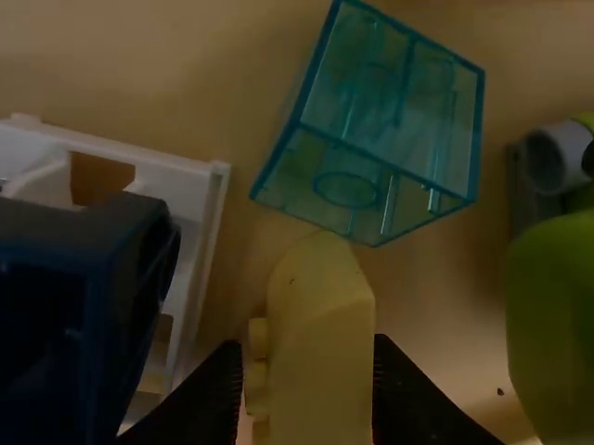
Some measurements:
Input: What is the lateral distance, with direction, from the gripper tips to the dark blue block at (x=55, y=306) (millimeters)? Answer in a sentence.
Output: Centering the tool tip on the dark blue block at (x=55, y=306) calls for a sideways translation of 29 mm left.
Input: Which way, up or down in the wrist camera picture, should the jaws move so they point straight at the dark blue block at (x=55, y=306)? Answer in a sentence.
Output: For the fingers to point right at the dark blue block at (x=55, y=306), the wrist-cam view says move up.
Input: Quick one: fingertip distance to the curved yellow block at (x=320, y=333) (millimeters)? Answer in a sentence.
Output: The gap from the gripper tips to the curved yellow block at (x=320, y=333) is around 32 mm.
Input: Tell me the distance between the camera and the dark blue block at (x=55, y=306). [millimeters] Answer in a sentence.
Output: From where the picture was taken, the dark blue block at (x=55, y=306) is about 41 mm away.
